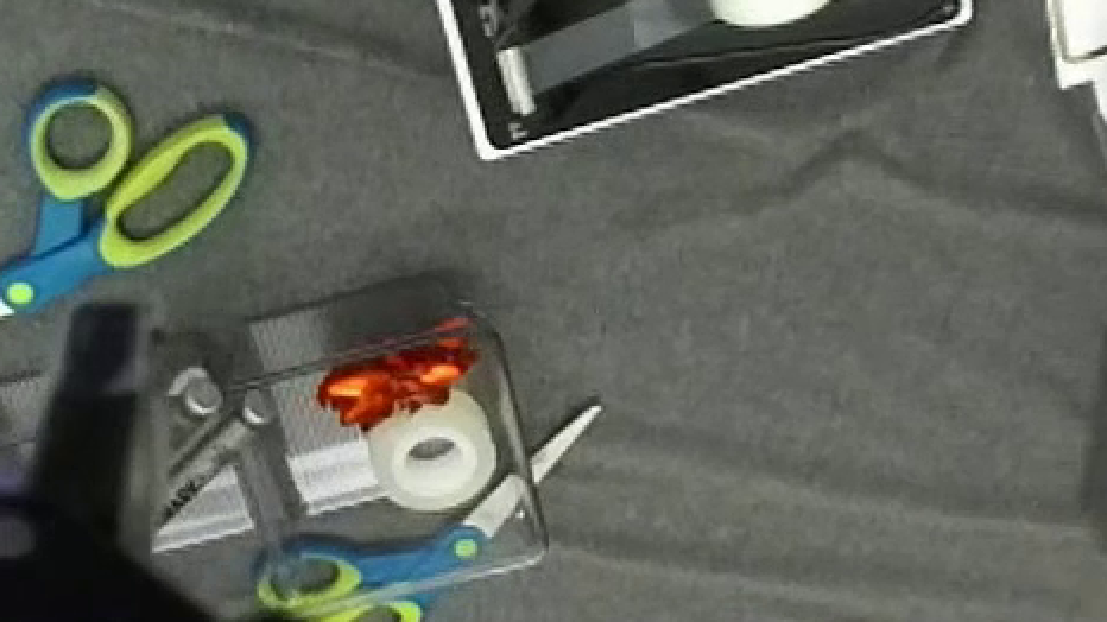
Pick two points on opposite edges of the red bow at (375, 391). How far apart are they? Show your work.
Physical size ≈ 6.1 cm
Endpoints: (325, 405), (468, 367)
Size in the image = √((468 − 325)² + (405 − 367)²) = 148 px
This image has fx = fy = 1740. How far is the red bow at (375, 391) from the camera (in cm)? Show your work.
Distance from the camera = focal length × physical size / size in the image = 1740 × 6.1 / 148 = 71.7 cm
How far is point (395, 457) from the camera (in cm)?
74.8
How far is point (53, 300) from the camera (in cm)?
72.2
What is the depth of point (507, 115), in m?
0.69
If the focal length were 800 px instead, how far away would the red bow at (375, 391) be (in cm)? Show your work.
Distance from the camera = focal length × physical size / size in the image = 800 × 6.1 / 148 = 33.0 cm
